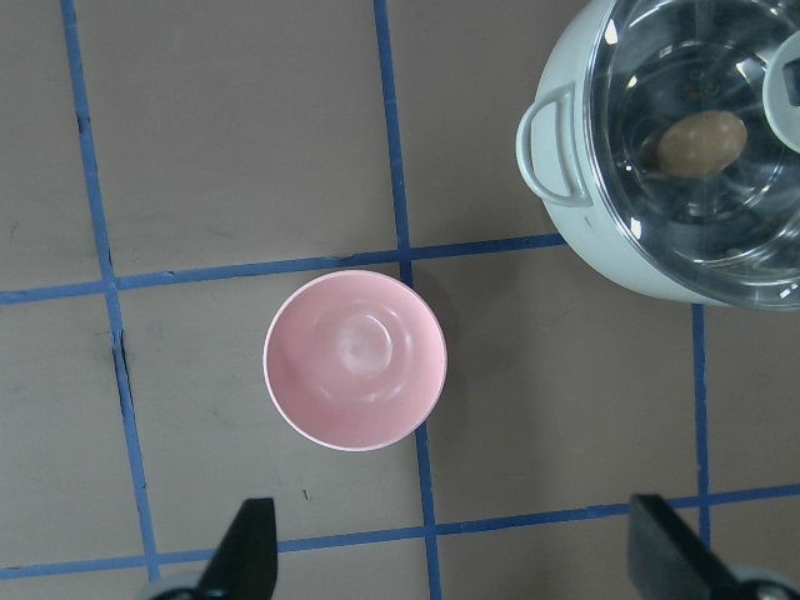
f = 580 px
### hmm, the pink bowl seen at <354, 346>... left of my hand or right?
left

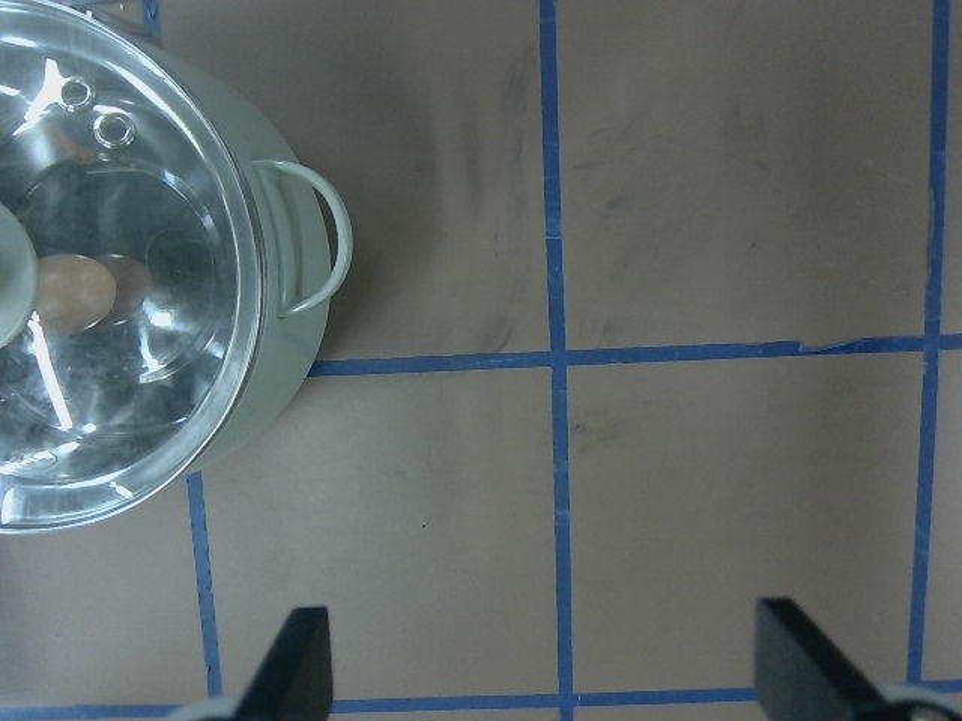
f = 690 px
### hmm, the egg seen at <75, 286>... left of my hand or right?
left

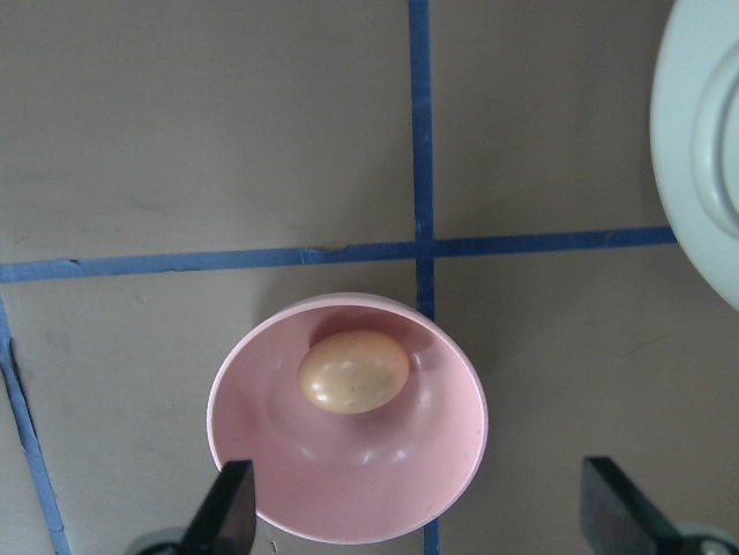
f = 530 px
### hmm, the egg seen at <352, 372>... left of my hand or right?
left

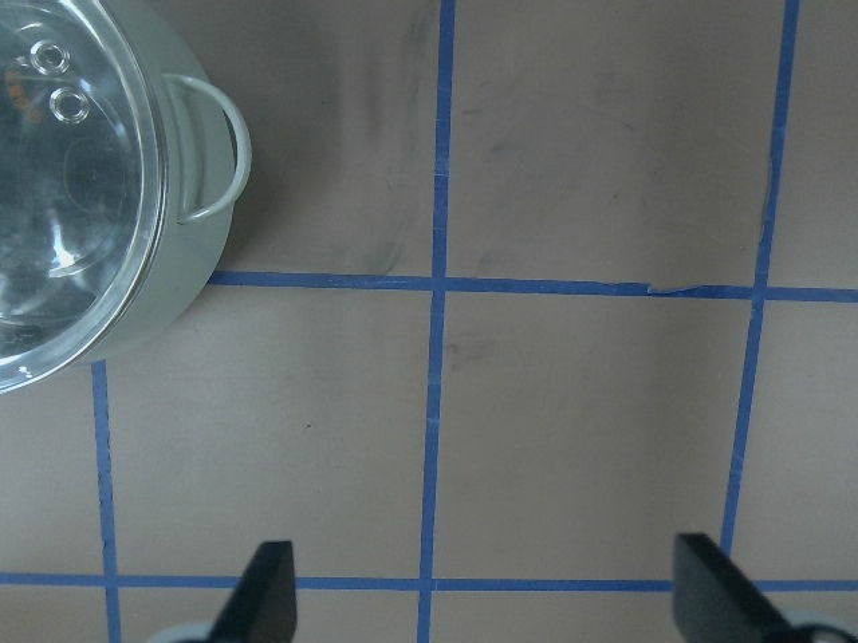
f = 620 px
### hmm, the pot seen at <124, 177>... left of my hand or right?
left

